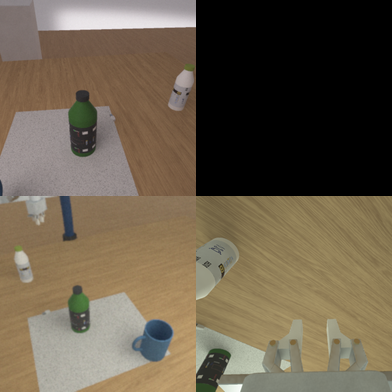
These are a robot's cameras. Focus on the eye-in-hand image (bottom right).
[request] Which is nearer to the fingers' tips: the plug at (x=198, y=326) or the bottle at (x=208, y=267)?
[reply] Looks like the bottle.
